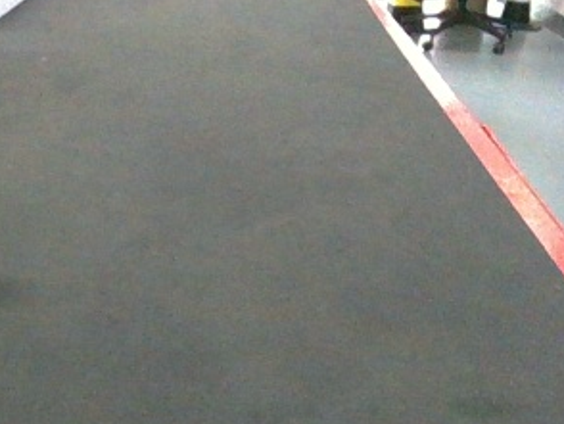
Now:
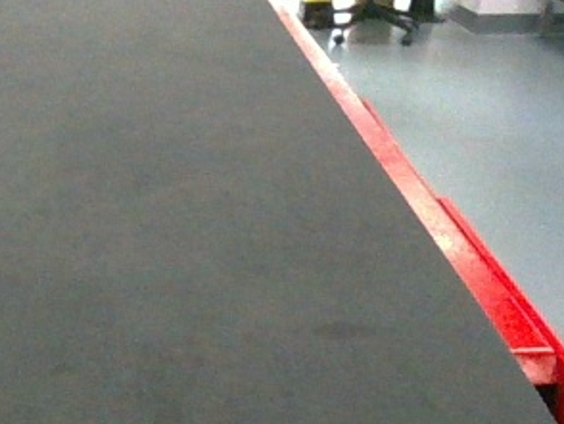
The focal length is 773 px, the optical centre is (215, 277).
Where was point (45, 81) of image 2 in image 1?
[139, 92]
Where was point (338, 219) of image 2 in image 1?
[465, 265]
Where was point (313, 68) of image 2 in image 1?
[426, 86]
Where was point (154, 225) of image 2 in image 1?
[260, 263]
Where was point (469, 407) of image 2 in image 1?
out of view
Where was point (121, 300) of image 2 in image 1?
[228, 352]
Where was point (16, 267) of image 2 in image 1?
[112, 306]
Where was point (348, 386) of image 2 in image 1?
out of view
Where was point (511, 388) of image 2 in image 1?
out of view
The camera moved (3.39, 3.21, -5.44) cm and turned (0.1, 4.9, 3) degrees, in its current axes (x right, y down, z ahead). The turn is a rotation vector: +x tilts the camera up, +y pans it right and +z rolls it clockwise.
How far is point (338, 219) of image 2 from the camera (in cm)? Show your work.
Same point in image 1: (465, 265)
Lens distortion: small
Without the rotation = (465, 265) rotated by (-0.1, -4.9, -3) degrees = (393, 256)
Parallax in x = 393 - 338 = 55 px
Pixels from centre = 393 - 215 = 178 px
Depth = (focal length * move right - pixels from centre * move ahead) / parallax = (773 * 3.39 - 178 * (-5.44)) / 55 = (2620.47 - (-968.32)) / 55 = 3588.79 / 55 = 65.3 cm
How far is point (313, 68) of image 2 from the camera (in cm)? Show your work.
Same point in image 1: (426, 86)
Lens distortion: small
Without the rotation = (426, 86) rotated by (-0.1, -4.9, -3) degrees = (346, 82)
Parallax in x = 346 - 313 = 33 px
Pixels from centre = 346 - 215 = 131 px
Depth = (focal length * move right - pixels from centre * move ahead) / parallax = (773 * 3.39 - 131 * (-5.44)) / 33 = (2620.47 - (-712.64)) / 33 = 3333.11 / 33 = 101.0 cm
